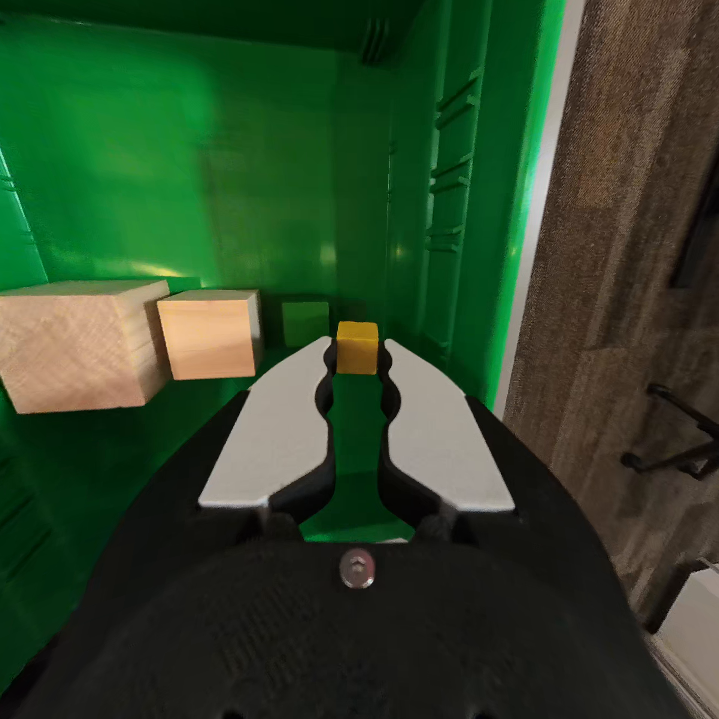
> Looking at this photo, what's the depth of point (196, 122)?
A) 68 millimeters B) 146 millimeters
B
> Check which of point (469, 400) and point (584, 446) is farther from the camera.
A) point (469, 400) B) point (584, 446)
B
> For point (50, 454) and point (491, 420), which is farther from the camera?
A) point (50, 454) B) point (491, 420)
A
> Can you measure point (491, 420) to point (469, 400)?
9 millimeters.
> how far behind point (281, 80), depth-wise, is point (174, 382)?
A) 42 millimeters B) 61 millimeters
A
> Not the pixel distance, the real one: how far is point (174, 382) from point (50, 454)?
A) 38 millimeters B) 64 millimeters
B
